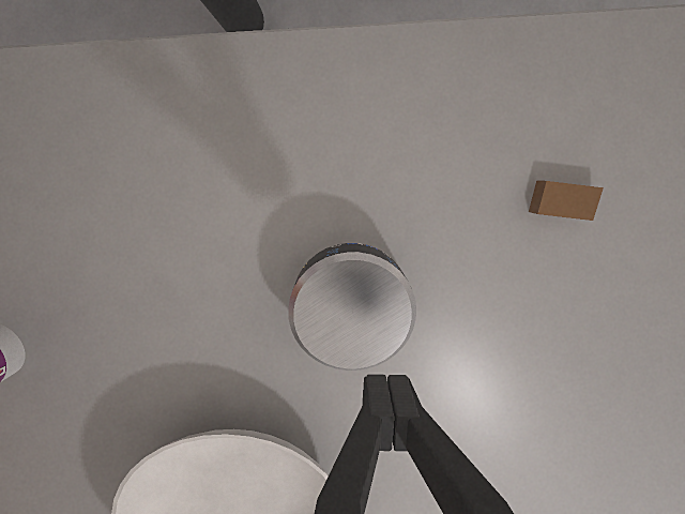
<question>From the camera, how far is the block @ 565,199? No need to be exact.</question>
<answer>Around 22 centimeters.</answer>
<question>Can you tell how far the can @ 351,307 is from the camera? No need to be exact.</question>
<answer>Around 21 centimeters.</answer>
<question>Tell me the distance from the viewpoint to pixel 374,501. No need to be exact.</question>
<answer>Around 30 centimeters.</answer>
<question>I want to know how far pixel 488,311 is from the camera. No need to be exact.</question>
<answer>Around 25 centimeters.</answer>
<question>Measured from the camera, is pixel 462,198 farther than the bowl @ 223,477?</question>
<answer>No.</answer>
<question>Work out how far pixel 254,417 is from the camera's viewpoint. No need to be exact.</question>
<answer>Around 28 centimeters.</answer>
